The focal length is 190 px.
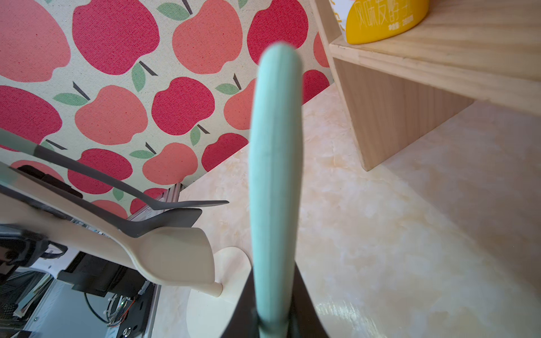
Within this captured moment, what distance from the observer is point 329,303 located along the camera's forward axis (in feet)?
0.799

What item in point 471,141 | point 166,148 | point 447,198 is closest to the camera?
point 447,198

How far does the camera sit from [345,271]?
0.256 meters

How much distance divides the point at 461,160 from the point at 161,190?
810 mm

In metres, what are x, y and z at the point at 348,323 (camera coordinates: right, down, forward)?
(0.090, 0.177, 0.222)

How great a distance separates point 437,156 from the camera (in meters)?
0.288

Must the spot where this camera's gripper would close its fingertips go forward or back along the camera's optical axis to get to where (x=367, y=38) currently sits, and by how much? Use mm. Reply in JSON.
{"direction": "forward", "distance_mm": 63}

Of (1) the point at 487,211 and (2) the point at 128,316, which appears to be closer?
(1) the point at 487,211

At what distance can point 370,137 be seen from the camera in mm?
292

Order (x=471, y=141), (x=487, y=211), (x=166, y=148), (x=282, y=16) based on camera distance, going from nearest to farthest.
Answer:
(x=487, y=211), (x=471, y=141), (x=282, y=16), (x=166, y=148)

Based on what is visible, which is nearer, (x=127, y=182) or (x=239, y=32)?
(x=239, y=32)

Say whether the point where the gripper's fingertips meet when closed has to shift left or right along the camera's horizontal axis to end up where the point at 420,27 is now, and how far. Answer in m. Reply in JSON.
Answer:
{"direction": "right", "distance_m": 0.107}

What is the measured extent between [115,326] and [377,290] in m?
0.521

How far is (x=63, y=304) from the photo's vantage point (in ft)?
1.846

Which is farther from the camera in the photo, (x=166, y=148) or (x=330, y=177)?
(x=166, y=148)

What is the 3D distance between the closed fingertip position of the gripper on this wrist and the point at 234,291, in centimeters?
27.9

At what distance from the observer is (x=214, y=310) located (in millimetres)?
317

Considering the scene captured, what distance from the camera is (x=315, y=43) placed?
57.8 cm

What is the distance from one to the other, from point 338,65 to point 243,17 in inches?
15.72

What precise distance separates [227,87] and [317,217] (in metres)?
0.442

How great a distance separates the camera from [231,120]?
629 millimetres

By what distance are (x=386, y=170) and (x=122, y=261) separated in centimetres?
38.6

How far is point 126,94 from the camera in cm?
51.4

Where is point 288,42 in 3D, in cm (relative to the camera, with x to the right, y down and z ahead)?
(5.0, -33.0, 55.7)

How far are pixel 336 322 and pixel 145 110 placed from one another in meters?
0.634

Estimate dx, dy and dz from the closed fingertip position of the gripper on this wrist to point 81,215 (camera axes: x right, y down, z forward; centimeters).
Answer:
(-18.6, -0.3, 8.9)

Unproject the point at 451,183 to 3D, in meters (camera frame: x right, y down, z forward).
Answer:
(0.244, 0.027, 0.257)
